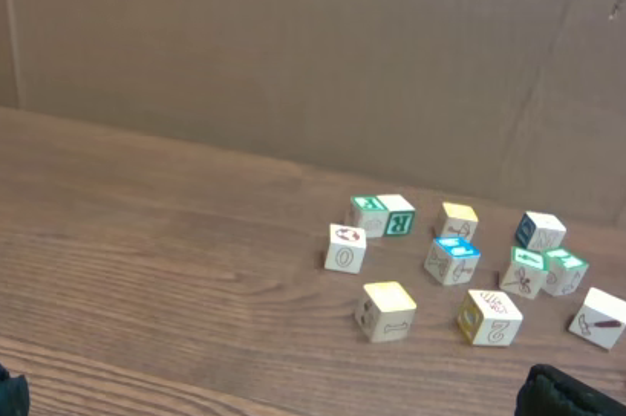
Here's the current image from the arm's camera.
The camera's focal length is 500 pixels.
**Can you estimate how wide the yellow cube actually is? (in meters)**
about 0.042 metres

